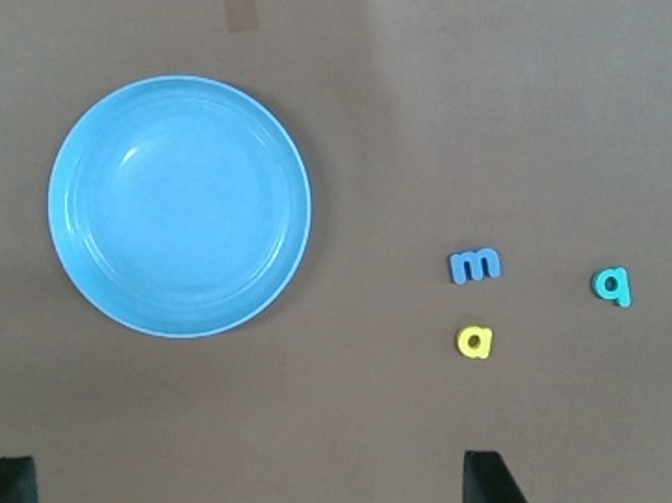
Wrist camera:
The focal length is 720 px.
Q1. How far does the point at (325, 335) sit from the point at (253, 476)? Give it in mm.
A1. 132

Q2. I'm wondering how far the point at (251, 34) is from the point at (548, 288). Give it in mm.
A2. 304

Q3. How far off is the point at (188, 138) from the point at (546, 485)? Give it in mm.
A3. 400

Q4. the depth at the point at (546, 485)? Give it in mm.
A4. 605

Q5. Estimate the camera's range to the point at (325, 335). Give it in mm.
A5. 578

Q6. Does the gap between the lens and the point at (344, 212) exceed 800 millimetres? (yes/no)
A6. No

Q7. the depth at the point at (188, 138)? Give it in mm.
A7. 544

